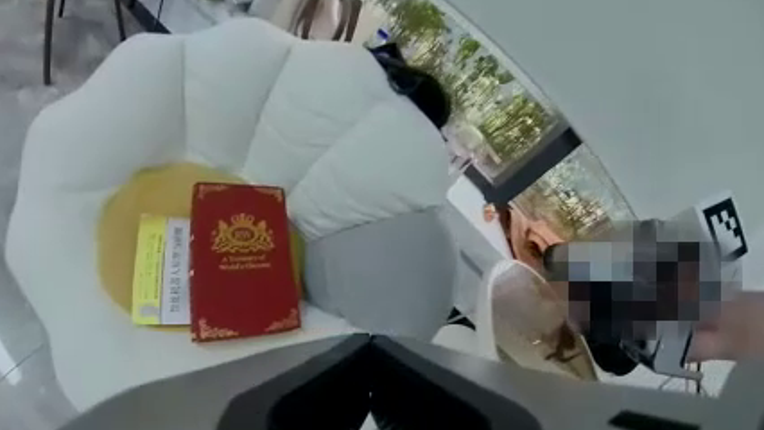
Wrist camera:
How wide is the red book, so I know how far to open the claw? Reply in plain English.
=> The breadth of the red book is about 16.8 cm.
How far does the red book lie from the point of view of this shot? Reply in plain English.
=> The depth of the red book is 41.0 cm.
